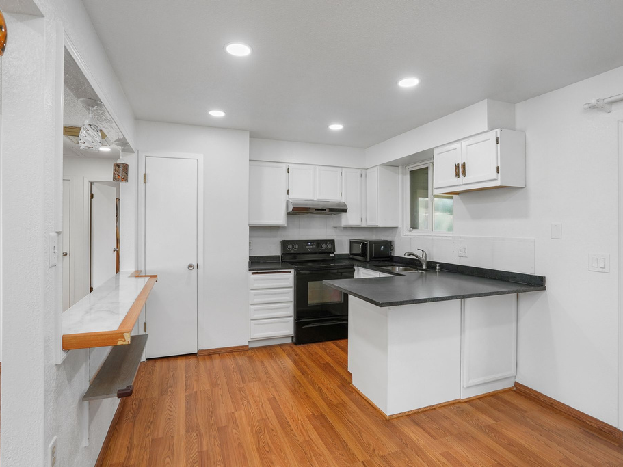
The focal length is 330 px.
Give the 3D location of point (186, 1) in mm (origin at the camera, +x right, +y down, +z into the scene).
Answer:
(-597, -1105, 1588)

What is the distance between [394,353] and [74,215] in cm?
411

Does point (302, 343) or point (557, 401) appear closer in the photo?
point (557, 401)

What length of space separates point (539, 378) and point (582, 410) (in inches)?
12.8

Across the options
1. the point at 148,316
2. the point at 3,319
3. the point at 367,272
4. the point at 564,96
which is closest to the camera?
the point at 3,319

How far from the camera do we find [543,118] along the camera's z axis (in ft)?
8.68

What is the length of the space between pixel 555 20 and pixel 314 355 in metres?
3.23

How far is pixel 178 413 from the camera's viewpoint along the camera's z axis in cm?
241

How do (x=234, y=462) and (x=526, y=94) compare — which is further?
(x=526, y=94)

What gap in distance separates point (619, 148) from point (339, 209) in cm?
263

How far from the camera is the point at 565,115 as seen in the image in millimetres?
2497

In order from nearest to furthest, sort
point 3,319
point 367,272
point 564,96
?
1. point 3,319
2. point 564,96
3. point 367,272

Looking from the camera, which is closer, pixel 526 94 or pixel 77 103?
pixel 77 103

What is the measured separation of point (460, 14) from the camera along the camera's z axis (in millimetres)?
1675

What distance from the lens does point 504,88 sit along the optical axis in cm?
254

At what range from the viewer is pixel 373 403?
8.23 feet

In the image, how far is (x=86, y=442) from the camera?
1630 millimetres

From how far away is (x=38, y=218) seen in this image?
3.85 ft

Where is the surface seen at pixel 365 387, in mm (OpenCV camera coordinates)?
(421, 1202, 2615)

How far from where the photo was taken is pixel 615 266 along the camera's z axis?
2200 millimetres

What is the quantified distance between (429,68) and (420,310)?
65.7 inches

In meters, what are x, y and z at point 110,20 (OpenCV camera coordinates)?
(-1.05, -1.11, 1.73)

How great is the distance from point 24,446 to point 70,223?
368 centimetres
